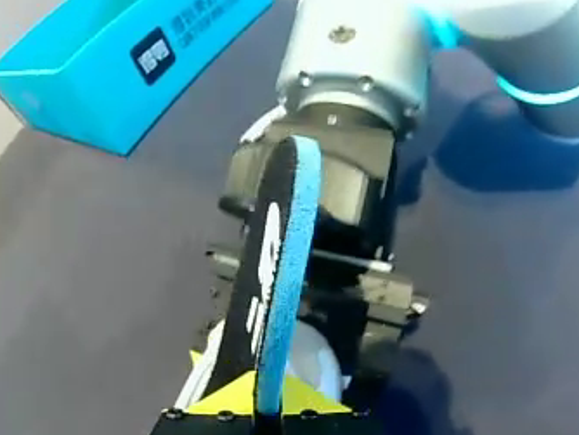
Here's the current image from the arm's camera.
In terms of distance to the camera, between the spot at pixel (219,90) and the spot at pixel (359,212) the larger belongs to the spot at pixel (219,90).
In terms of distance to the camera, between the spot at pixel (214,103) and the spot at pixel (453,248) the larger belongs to the spot at pixel (214,103).
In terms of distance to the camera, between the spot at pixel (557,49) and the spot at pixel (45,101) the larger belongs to the spot at pixel (45,101).
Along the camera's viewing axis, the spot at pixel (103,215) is 36 cm out.
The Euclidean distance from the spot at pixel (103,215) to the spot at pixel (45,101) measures 18 cm.
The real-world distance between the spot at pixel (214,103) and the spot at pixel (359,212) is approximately 33 cm.
